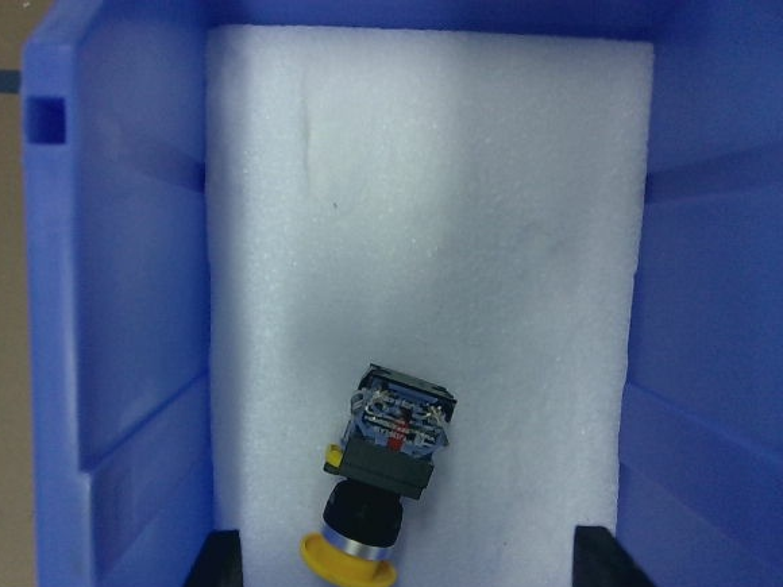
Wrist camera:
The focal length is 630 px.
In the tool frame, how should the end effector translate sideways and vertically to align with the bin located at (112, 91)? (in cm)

Left by 7.4 centimeters; up by 11.7 centimeters.

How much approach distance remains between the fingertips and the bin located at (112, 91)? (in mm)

Around 12 millimeters.

